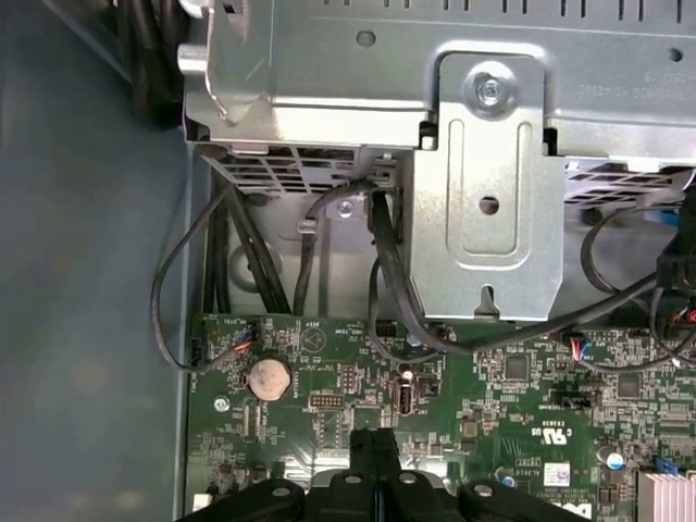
Q: Considering the gripper fingers open to 2.4 centimeters, is the metal bracket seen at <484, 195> too wide to fit between them? Answer yes or no.
A: Yes
Q: In the image, to move the metal bracket to the motherboard seen at <516, 415>, is the direction down or up?
A: Down
Q: Would carrying the metal bracket to the motherboard seen at <516, 415> move it farther from the camera or closer to the camera?
A: Farther
